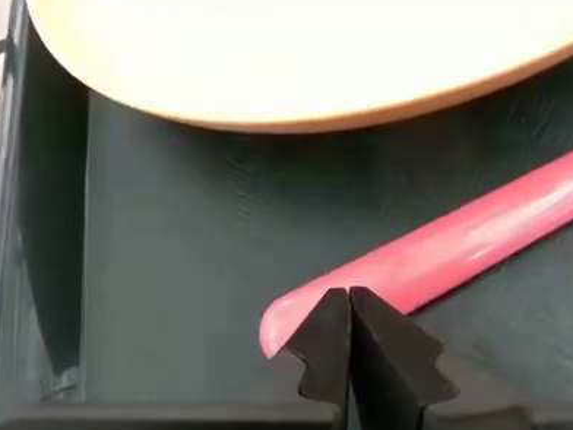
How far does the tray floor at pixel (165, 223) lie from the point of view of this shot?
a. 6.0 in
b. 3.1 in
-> a
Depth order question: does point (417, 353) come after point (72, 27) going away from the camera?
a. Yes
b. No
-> b
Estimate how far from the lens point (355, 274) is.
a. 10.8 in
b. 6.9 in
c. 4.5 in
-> c
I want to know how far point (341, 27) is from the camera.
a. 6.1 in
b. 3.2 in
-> a
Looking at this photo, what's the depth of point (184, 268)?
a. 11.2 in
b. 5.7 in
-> b
